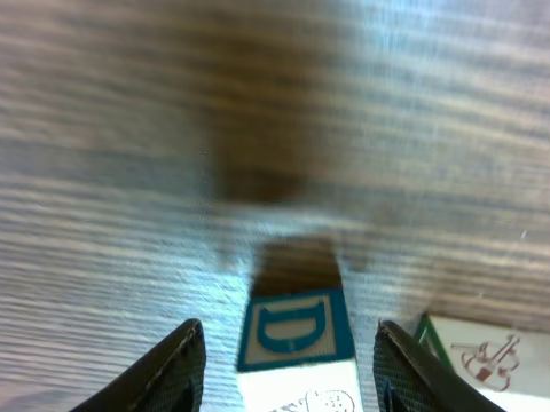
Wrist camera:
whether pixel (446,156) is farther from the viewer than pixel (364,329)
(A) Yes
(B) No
(B)
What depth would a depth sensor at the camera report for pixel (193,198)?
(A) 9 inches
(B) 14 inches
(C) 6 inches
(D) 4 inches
(D)
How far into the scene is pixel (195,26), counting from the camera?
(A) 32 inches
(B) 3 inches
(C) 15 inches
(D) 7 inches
(B)
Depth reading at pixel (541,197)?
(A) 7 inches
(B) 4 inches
(B)
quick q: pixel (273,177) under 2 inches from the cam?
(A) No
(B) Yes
(A)
